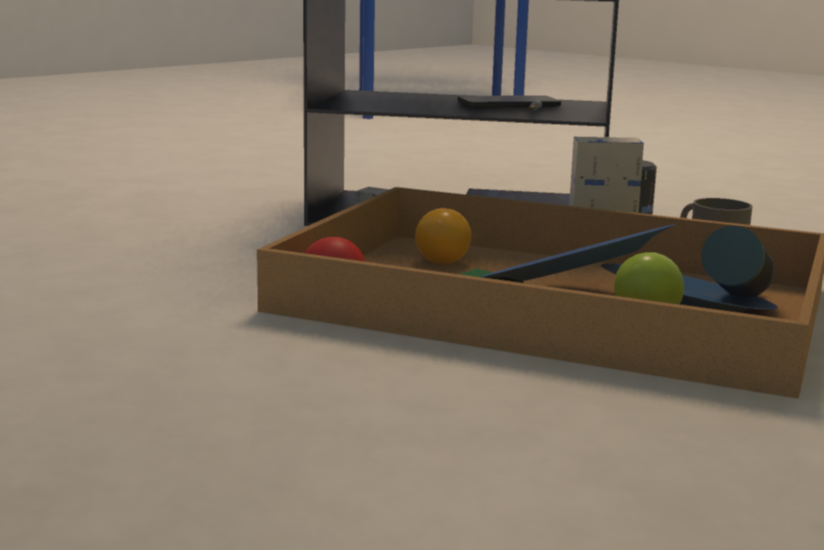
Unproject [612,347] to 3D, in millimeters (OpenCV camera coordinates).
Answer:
(205, 74, 1133)

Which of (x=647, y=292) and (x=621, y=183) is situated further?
(x=621, y=183)

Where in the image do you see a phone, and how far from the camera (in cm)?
(507, 100), 172.2 cm

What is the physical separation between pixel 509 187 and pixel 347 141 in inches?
22.20

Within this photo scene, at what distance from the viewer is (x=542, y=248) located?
1550 millimetres

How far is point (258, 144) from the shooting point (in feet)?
7.809

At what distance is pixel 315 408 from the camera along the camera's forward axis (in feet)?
3.353

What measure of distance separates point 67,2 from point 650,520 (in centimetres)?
315.9

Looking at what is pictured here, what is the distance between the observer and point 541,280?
143.0 centimetres

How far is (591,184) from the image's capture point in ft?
5.040

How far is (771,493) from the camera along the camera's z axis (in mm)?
880

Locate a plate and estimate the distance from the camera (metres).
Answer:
(579, 257), 1.209 metres

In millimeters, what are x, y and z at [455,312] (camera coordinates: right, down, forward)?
(47, 40, 1191)

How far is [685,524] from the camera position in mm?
829

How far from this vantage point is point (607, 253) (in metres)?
1.222

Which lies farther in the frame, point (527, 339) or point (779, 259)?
point (779, 259)

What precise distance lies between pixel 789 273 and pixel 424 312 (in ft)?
1.721

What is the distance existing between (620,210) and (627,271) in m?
0.407

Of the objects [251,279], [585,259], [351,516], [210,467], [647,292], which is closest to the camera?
[351,516]
